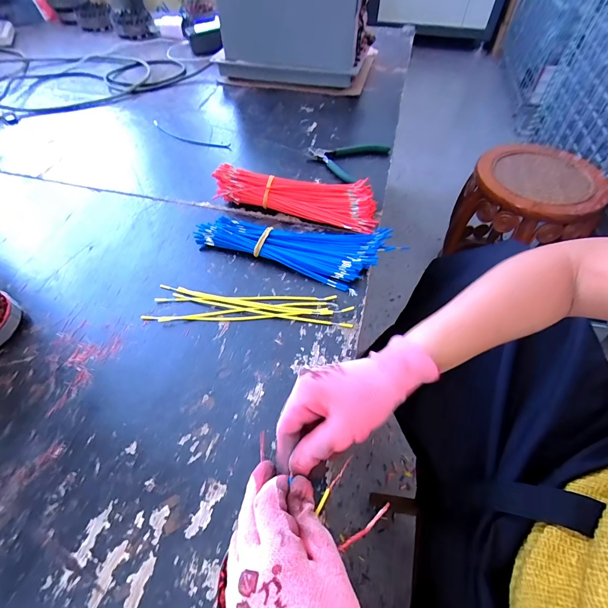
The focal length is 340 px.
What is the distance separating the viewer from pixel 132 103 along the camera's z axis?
75.3 centimetres

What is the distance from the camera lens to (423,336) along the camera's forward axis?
291mm

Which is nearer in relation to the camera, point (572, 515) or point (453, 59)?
point (572, 515)

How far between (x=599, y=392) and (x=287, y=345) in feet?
1.16

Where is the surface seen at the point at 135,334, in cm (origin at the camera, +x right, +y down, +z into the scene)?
(-20.2, 3.6, 40.5)

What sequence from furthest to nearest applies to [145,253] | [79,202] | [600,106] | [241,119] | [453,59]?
[453,59] > [600,106] > [241,119] > [79,202] > [145,253]

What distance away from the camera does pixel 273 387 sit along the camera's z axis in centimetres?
36.0

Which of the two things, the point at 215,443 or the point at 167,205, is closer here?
the point at 215,443

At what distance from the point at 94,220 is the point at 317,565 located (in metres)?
0.54

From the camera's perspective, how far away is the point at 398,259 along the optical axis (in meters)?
1.17

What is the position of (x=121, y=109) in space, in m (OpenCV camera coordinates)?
(-0.400, -0.425, 0.737)

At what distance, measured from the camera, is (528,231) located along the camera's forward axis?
32.20 inches

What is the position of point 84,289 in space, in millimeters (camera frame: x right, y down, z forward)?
(-290, -19, 446)

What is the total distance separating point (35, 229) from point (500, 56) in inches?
98.56

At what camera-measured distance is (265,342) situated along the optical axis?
0.40 meters

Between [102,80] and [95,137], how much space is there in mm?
280

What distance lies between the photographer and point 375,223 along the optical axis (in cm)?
48.6

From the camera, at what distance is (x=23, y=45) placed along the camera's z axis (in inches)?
36.62

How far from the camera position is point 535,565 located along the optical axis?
302 mm

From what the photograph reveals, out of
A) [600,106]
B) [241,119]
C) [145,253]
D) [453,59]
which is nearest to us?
[145,253]

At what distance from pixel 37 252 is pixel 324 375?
0.47 meters

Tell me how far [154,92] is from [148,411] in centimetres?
77.2

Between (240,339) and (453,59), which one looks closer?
(240,339)
